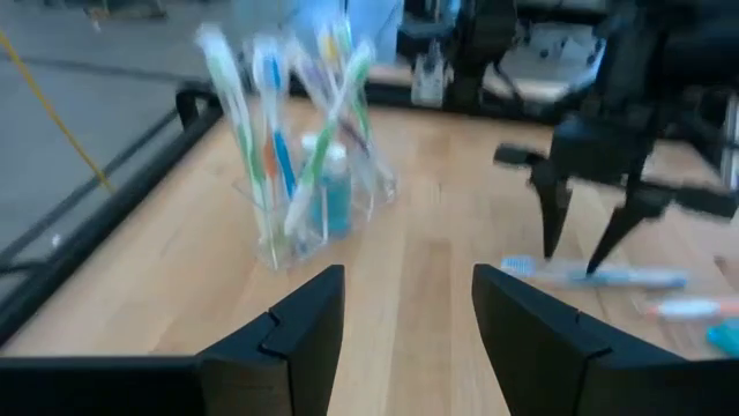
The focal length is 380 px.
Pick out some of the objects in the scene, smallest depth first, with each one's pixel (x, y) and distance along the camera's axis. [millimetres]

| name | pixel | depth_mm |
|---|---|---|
| toothbrush | [221, 62] | 270 |
| toothbrush | [269, 67] | 293 |
| toothbrush | [358, 65] | 307 |
| toothbrush | [702, 307] | 344 |
| toothbrush | [328, 51] | 348 |
| teal plastic object | [337, 190] | 353 |
| small blue bottle | [330, 205] | 359 |

